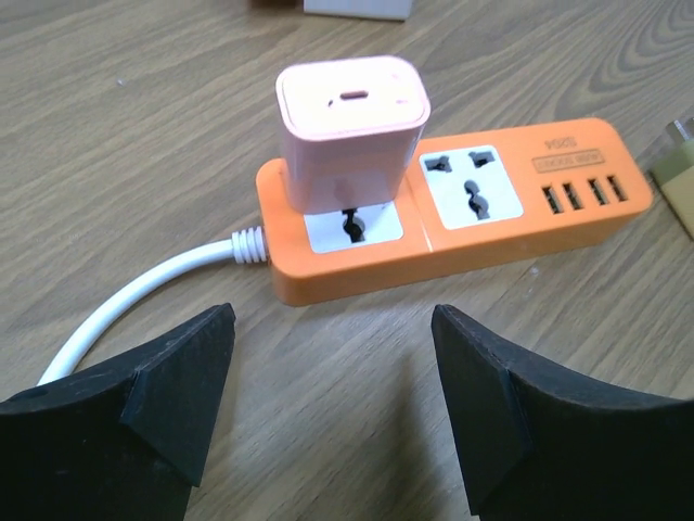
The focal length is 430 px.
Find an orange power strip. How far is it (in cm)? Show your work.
Location: (492, 198)
Edge pixels: (445, 137), (468, 269)
Size in pixels = √((468 - 445)² + (269 - 137)²) = 134 px
Physical size ≈ 5.5 cm
Depth = focal length · physical size / size in pixels = 430 · 5.5 / 134 = 17.6 cm
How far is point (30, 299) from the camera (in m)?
0.16
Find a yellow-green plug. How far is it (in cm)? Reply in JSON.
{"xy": [673, 173], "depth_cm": 20.4}
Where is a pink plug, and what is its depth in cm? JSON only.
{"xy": [355, 114], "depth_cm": 11.7}
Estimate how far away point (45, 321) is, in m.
0.15
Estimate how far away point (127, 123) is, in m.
0.19
